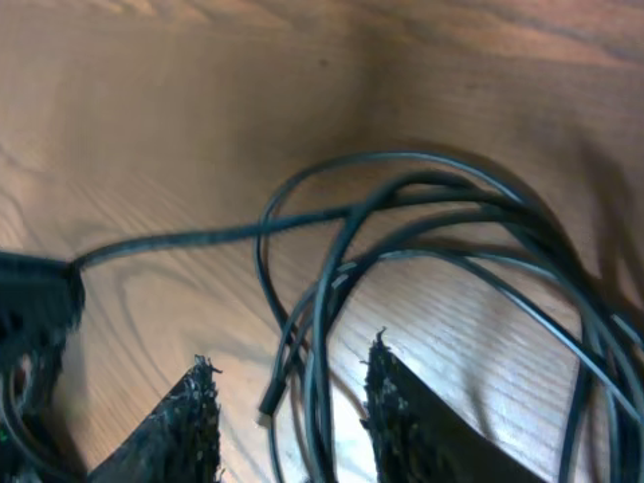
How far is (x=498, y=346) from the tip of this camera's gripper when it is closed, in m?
0.129

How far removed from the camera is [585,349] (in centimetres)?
17.4

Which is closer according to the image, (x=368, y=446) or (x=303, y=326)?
(x=368, y=446)

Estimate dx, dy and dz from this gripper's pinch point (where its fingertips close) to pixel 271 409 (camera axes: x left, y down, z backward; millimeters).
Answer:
(19, 62, -152)

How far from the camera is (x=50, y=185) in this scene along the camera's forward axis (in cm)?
42.9

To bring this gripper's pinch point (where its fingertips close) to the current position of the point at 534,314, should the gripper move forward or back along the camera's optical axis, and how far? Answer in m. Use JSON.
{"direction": "forward", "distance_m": 0.091}

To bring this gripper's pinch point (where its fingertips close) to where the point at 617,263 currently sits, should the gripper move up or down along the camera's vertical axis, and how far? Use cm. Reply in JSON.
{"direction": "up", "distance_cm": 2.6}

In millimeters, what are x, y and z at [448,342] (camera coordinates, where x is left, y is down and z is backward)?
(-56, 46, -202)

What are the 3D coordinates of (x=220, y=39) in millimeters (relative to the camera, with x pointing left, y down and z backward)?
(75, -149, -313)

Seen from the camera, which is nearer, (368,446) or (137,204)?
(368,446)

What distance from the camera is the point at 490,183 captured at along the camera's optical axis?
0.201 metres

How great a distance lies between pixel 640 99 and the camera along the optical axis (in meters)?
0.178

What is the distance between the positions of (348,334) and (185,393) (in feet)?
0.506

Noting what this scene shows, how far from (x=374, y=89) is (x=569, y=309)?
0.142 metres

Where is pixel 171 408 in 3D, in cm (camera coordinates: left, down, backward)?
(2.7, 2.9, -7.4)

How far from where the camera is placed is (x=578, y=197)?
7.24 inches

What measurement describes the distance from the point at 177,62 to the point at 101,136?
0.368 ft

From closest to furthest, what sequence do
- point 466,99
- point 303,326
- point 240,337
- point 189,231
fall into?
point 466,99 < point 303,326 < point 240,337 < point 189,231

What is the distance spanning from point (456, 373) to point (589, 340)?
2.07 inches

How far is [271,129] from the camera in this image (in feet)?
0.902

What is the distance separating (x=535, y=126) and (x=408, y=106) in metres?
0.061

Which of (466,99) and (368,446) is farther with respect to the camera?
(466,99)

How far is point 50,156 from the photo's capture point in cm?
43.8

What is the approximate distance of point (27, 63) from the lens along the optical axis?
19.95 inches

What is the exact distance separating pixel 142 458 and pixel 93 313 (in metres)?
0.345

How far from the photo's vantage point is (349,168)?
0.242 metres

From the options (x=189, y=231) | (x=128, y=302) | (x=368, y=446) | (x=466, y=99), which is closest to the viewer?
(x=368, y=446)
